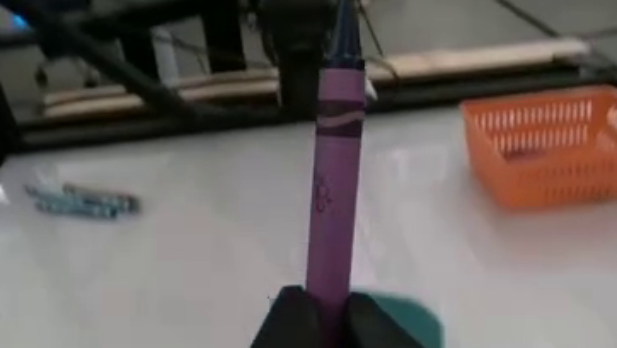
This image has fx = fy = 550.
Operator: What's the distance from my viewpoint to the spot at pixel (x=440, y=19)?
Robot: 376.1 cm from the camera.
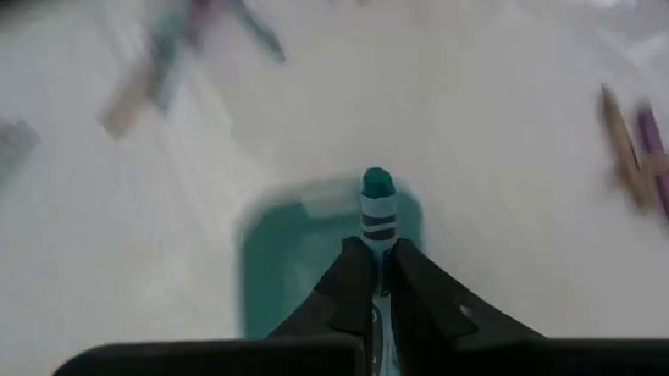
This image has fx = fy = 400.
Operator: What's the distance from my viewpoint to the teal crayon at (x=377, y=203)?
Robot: 9.3 cm from the camera.
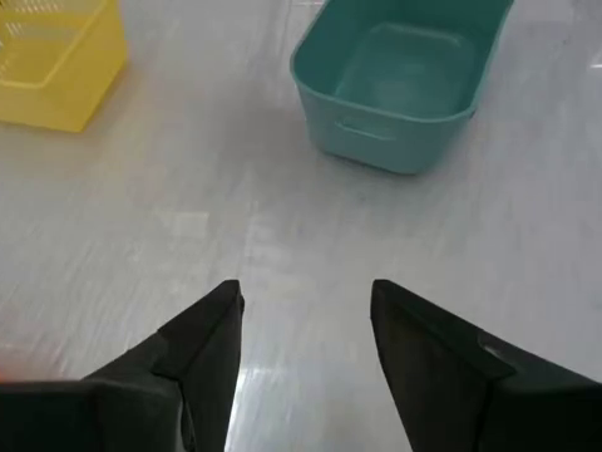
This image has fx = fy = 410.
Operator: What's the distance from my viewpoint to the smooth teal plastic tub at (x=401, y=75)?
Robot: 29.7 cm from the camera.
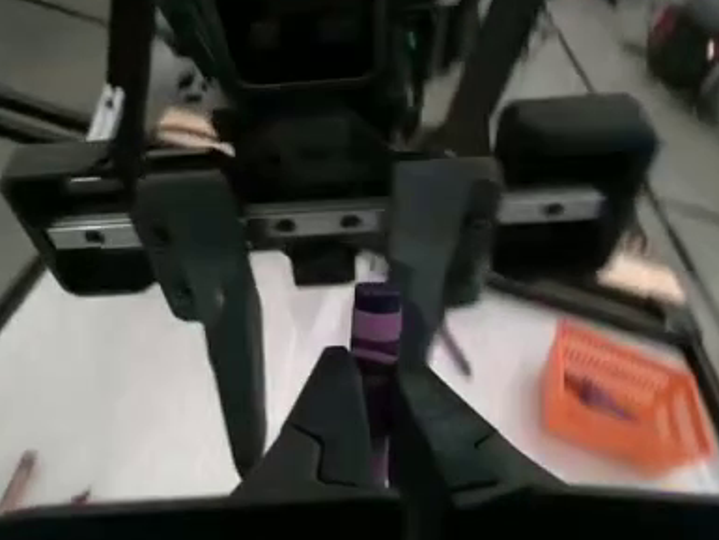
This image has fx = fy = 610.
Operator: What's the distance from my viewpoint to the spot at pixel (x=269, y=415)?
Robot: 51.8 cm from the camera.
